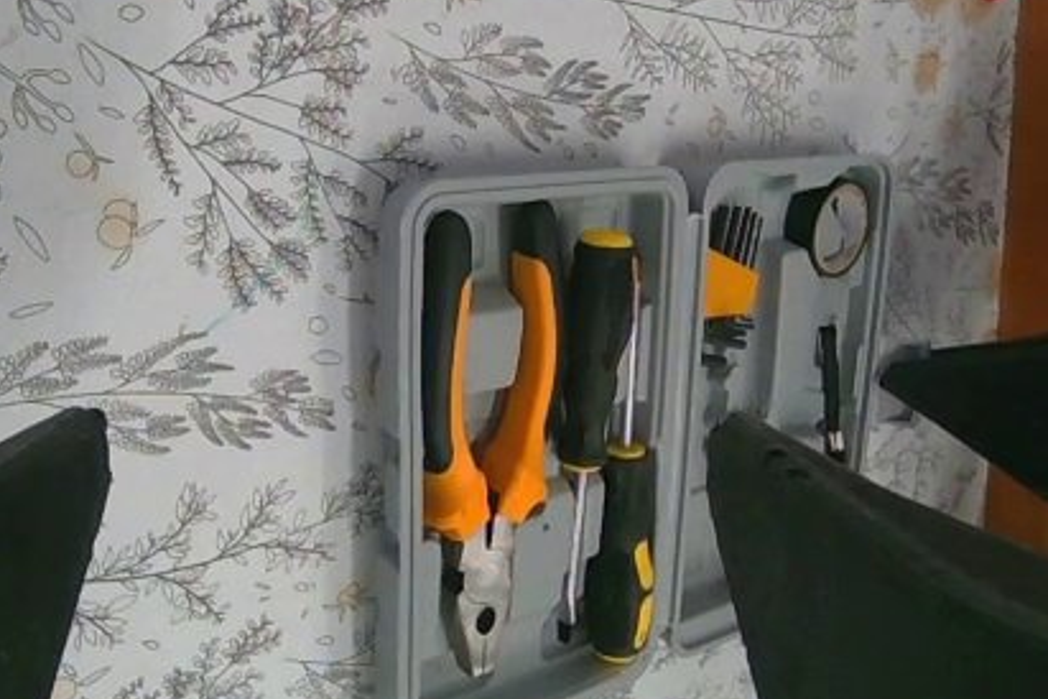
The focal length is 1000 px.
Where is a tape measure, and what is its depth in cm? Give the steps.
Pixel: (832, 218)
Edges: (828, 184), (828, 276)
Size in pixels = 276 - 184 = 92 px
Actual size ≈ 4.0 cm
Distance = focal length × actual size / size in pixels = 1000 × 4.0 / 92 = 43.5 cm
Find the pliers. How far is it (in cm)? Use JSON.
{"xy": [480, 503], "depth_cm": 32.3}
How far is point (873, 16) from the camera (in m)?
0.43
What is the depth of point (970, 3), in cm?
47.0
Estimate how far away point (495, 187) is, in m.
0.30
